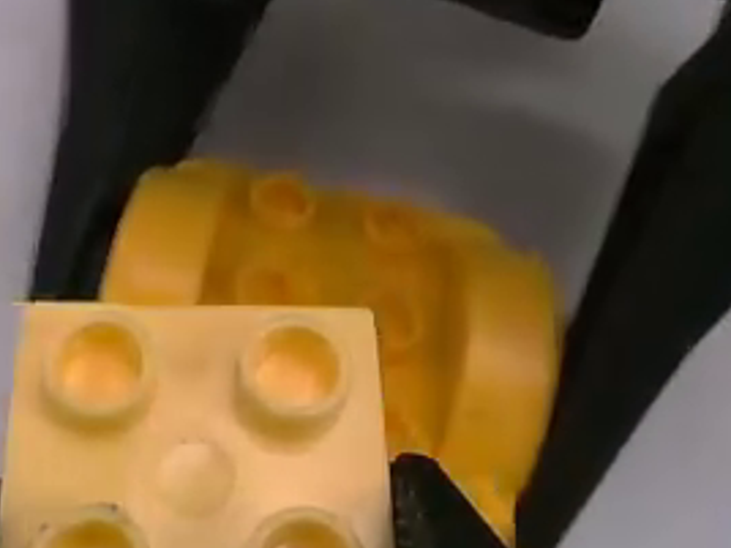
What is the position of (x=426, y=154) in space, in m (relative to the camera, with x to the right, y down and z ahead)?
(0.010, -0.021, 0.186)

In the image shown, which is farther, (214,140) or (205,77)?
(214,140)

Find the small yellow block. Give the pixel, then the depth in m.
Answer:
(197,524), 0.088 m

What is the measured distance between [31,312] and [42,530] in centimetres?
2.1

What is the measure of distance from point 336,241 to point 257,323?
0.045 metres

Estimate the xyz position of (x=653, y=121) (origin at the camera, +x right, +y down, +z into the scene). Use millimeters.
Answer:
(41, -23, 161)

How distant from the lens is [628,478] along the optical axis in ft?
0.544

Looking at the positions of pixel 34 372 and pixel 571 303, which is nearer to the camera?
pixel 34 372

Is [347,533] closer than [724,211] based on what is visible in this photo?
Yes

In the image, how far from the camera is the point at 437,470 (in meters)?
0.093

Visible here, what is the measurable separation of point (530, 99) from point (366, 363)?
4.33 inches

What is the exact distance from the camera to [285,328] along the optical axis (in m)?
0.096

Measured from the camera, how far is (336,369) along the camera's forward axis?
0.314 ft

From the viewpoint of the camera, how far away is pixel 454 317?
0.135m

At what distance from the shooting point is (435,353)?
0.447 ft

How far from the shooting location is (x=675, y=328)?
0.419 ft

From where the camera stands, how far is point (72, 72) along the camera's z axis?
5.17 inches
